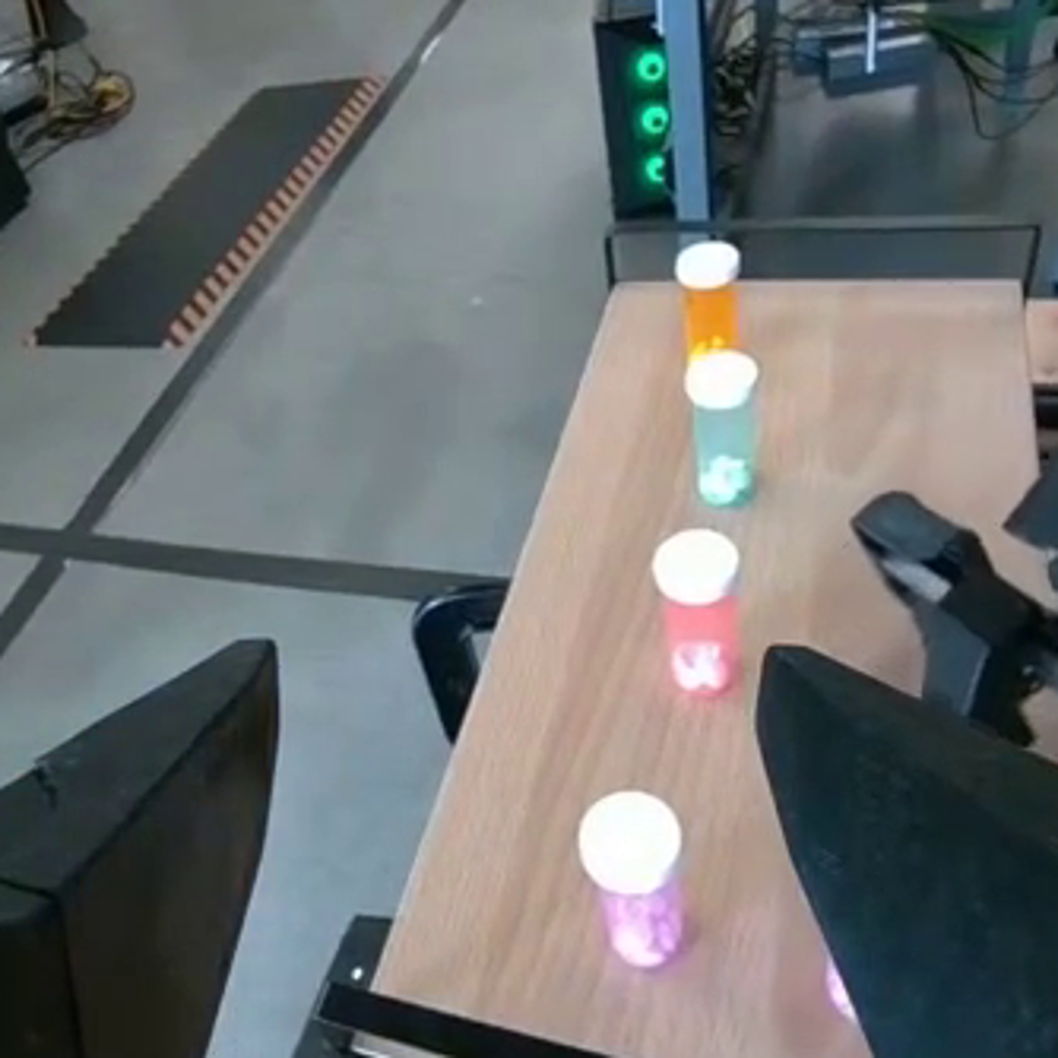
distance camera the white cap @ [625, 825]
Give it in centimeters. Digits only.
27.2
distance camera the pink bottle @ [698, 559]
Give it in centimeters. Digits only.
33.2
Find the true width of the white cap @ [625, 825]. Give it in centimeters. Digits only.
2.5
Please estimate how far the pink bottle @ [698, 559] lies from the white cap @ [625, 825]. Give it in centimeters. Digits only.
9.7
